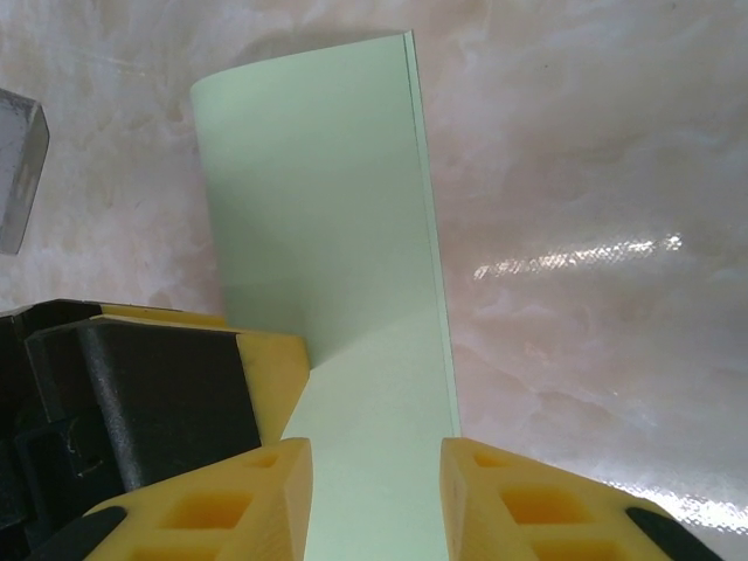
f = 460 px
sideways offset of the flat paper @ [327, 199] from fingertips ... 1.8 centimeters left
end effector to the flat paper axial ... 10.3 centimeters
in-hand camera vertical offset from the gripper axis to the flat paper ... 2.6 centimeters up
